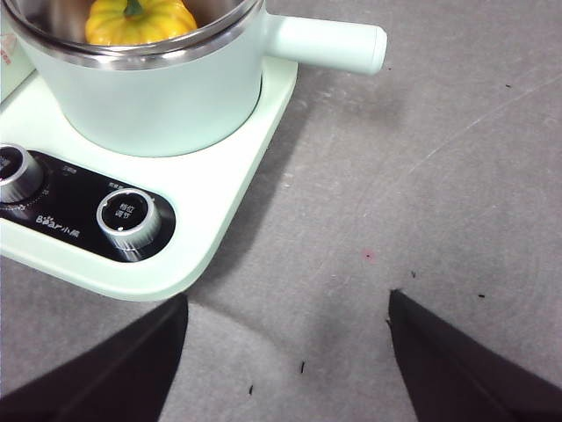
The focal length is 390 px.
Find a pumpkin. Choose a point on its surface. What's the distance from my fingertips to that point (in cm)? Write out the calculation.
Where the fingertips would meet: pixel (291, 304), depth ≈ 12.3 cm
Pumpkin: pixel (140, 18), depth ≈ 27.2 cm
Forward = object depth − fingertip depth = 27.2 − 12.3 = 14.9 cm
Right of the fingertips ≈ -10.2 cm
Down from the fingertips ≈ -16.0 cm
Total distance = √(forward² + right² + down²) = √(14.9² + (-10.2)² + (-16.0)²) = 24.1 cm
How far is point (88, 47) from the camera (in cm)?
20.5
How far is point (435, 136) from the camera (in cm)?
38.2
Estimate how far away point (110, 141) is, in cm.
27.0
